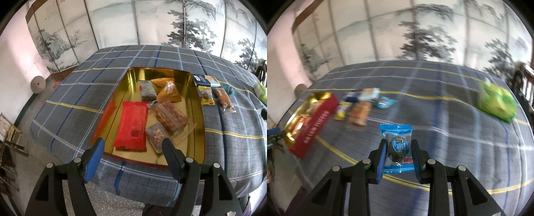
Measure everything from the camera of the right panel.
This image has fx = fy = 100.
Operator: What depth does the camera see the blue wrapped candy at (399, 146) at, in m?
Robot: around 0.104 m
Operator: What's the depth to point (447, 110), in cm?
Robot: around 23.0 cm
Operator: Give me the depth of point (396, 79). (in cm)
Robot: around 36.9 cm
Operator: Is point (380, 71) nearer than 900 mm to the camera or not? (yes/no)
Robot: yes
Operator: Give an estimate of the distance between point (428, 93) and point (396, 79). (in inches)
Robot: around 5.7 in
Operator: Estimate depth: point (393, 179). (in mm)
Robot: around 142 mm
